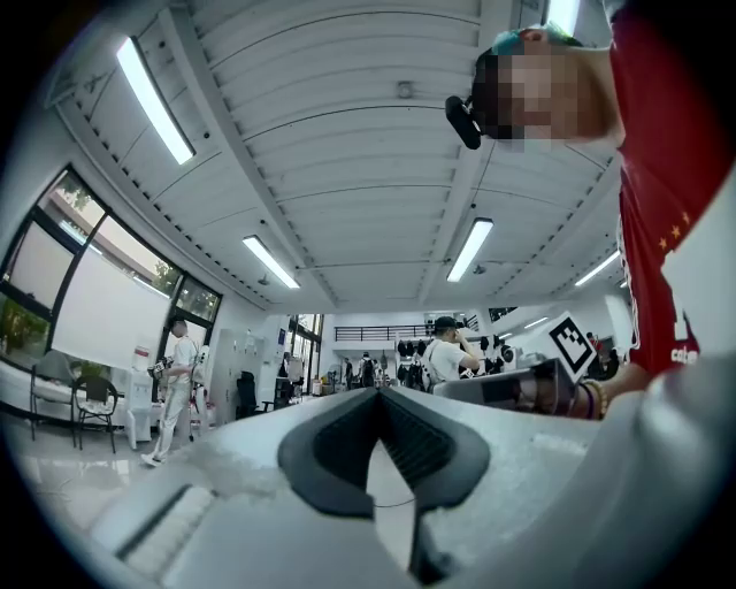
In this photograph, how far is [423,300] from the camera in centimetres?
338.8

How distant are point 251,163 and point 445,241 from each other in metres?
2.173

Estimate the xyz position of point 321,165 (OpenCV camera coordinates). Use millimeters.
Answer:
(-439, -1170, 1284)

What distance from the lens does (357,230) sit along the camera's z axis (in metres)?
2.039

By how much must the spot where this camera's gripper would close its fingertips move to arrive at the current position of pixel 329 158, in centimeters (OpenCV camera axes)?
(-36.6, -125.1, 112.5)

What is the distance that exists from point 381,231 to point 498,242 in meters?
1.712

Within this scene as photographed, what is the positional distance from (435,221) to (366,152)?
1097 millimetres

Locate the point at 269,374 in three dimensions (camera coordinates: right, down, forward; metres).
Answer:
(-2.205, 1.679, 3.279)

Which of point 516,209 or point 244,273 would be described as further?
point 244,273

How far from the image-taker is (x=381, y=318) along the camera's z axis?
4429 millimetres

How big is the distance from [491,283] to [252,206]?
4.166 m

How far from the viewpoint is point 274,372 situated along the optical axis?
343.7cm

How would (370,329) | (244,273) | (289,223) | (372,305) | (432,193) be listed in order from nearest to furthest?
(432,193)
(289,223)
(244,273)
(372,305)
(370,329)

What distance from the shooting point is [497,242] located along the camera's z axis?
2114 millimetres

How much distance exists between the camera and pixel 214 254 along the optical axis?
7.452ft

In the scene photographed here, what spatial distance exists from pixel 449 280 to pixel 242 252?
317.4 centimetres

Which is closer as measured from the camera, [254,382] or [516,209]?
[516,209]

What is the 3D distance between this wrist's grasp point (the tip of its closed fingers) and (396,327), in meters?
4.323

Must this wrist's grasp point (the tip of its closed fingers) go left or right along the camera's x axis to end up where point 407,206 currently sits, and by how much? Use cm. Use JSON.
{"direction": "right", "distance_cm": 38.2}

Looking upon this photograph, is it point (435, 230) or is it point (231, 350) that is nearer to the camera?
point (435, 230)

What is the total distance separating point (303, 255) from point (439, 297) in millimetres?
2854

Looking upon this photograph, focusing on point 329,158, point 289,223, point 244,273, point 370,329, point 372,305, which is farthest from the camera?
point 370,329

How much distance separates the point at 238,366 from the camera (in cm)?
248.6

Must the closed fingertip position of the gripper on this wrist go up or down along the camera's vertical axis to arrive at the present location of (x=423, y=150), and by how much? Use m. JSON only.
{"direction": "up", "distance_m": 1.285}

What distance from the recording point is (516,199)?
145.8 cm

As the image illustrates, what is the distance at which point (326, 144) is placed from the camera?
1120mm

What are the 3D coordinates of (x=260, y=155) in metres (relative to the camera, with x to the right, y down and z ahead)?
(-0.980, -1.255, 1.126)
